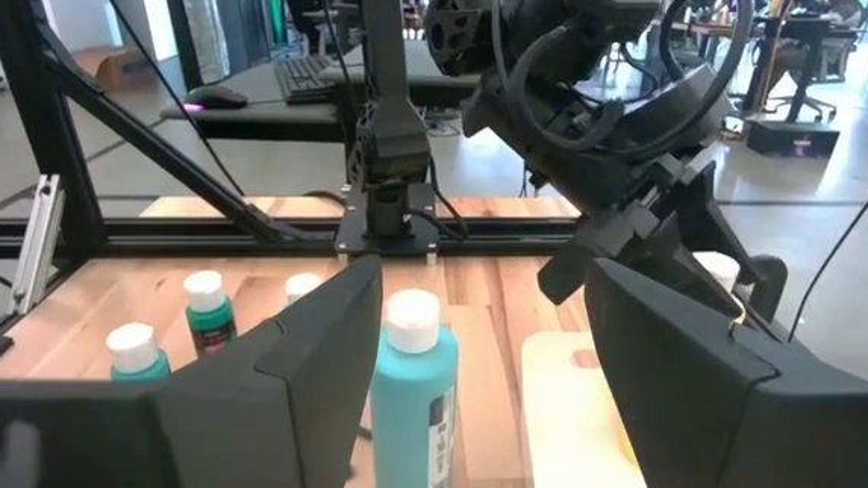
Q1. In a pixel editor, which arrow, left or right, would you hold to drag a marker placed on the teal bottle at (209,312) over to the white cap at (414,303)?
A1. right

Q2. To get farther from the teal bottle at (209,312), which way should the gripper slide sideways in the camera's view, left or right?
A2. right

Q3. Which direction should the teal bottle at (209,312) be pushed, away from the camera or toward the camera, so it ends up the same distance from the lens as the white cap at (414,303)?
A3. toward the camera

